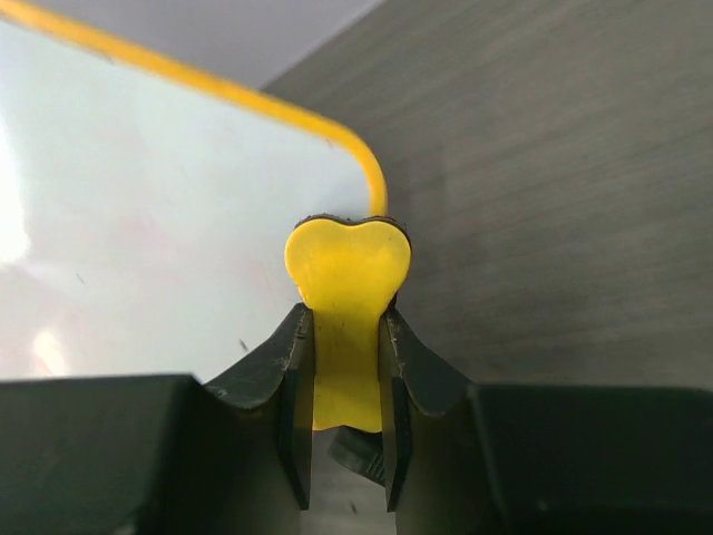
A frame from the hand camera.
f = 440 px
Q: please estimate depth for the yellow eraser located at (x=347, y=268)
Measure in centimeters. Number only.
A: 12.6
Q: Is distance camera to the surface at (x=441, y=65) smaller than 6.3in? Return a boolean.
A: False
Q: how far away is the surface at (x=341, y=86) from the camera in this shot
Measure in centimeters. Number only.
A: 26.0
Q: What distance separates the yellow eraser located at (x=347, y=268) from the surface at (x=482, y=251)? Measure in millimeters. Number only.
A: 68
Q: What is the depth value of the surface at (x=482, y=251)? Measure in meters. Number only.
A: 0.170
